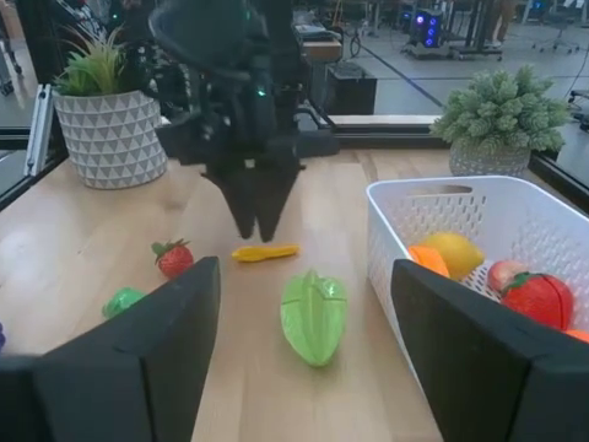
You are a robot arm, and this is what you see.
[request] What distance separates the spot at (x=361, y=181) from the camera? In cm, please. Digits only.
[reply] 56.1
[request] Which is at less depth: the spot at (x=447, y=149) or the spot at (x=111, y=384)?
[reply] spot at (x=111, y=384)
[request] What depth would a depth sensor at the camera report for the spot at (x=555, y=230)? In cm, please. Digits only.
[reply] 34.0
